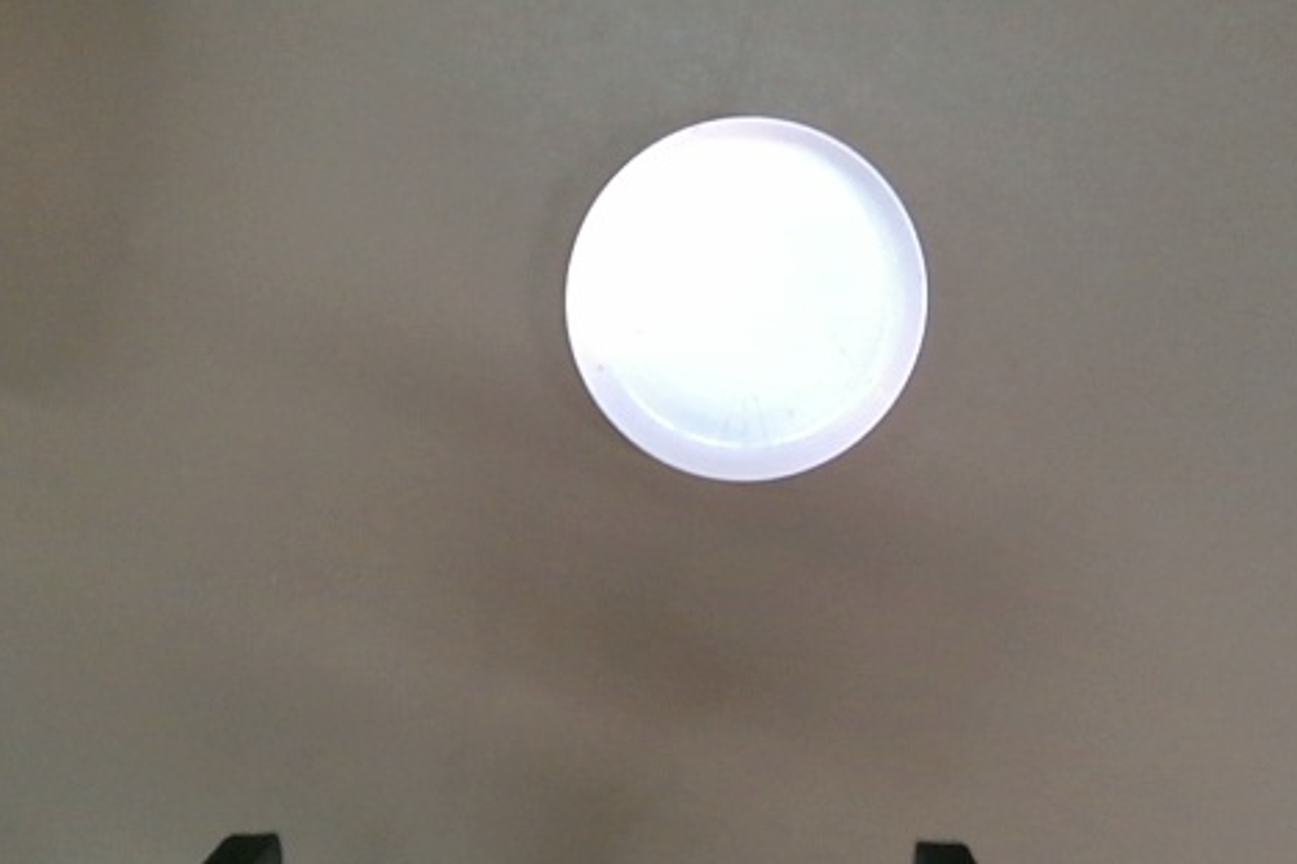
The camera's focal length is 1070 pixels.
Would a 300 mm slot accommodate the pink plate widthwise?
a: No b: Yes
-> b
